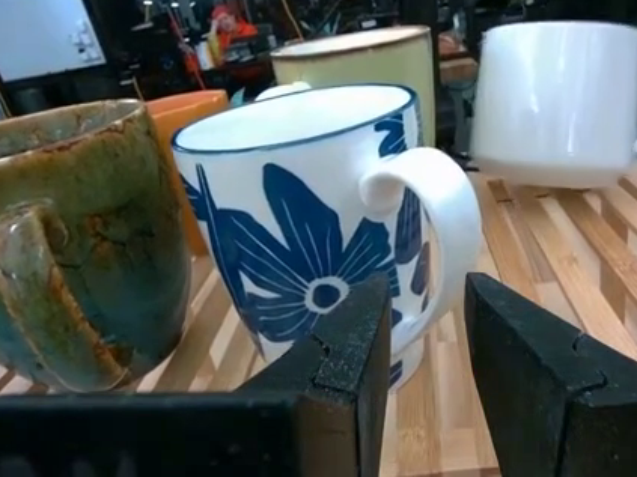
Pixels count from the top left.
**Question:** If the camera stays put, does the white handle @ 423,170 need to go right or left to end up horizontally centred?
**Answer:** left

**Question:** gripper goes 1 centimetre forward, fingertips past the olive green mug @ 41,249?
**Answer:** nope

**Question:** Locate the olive green mug @ 41,249 first; is the blue-flowered mug @ 315,185 on its left or right side in the image?
**Answer:** right

**Question:** Considering only vertical motion in the image, which direction moves the gripper away from the blue-flowered mug @ 315,185?
**Answer:** down

